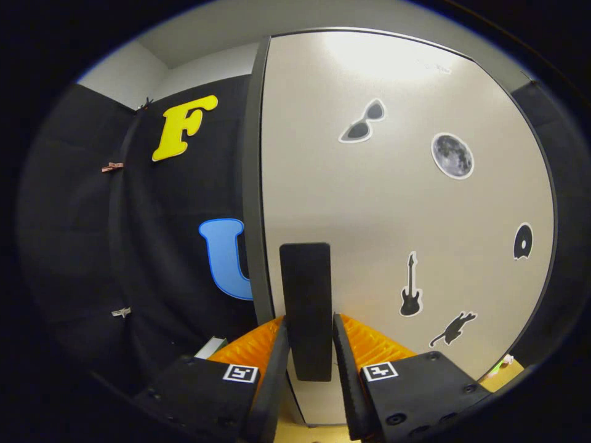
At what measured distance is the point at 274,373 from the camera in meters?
0.063

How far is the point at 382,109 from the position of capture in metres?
0.129

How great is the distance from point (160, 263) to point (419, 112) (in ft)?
2.721

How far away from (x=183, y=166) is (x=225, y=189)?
20.7 centimetres

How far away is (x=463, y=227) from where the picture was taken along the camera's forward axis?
114mm

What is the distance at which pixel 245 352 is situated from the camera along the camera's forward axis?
0.080 meters

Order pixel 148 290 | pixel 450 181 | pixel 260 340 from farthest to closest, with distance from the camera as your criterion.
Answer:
1. pixel 148 290
2. pixel 450 181
3. pixel 260 340

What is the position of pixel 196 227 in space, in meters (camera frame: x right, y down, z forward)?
(-0.350, 0.021, 0.635)

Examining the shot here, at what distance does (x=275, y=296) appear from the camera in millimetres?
145

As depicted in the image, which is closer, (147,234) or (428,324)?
(428,324)

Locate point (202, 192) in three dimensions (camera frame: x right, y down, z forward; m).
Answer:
(-0.333, -0.116, 0.642)

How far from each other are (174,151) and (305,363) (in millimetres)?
836

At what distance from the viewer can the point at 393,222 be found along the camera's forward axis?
127 millimetres

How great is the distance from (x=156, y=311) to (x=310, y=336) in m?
0.819

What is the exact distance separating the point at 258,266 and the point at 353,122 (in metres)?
0.149

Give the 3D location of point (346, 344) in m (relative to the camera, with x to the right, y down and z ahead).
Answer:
(0.028, 0.078, 0.087)

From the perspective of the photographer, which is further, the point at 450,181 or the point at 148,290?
the point at 148,290

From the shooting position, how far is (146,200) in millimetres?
590

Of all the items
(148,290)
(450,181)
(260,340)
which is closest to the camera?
(260,340)

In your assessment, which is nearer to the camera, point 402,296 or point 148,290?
point 402,296

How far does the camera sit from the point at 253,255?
0.485ft

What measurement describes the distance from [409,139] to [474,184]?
0.236ft

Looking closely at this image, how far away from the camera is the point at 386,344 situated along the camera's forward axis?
0.078m
